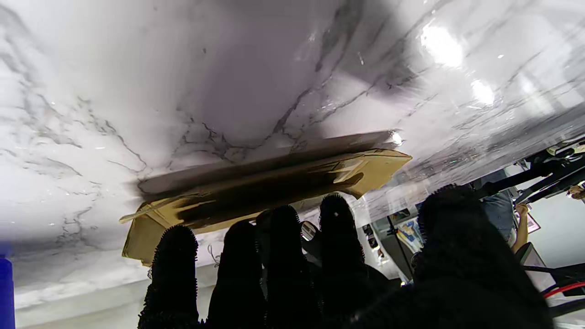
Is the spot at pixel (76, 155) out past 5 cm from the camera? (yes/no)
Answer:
yes
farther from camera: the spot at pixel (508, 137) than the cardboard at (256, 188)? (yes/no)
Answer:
yes
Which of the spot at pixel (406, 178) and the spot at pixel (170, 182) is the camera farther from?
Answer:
The spot at pixel (406, 178) is the farther one.
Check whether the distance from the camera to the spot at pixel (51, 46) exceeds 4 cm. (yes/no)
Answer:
yes
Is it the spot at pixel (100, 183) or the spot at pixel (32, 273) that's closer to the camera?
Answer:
It looks like the spot at pixel (100, 183) is nearer.
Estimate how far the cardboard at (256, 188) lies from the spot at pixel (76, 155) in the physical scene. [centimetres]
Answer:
Best guess: 10.3 cm.
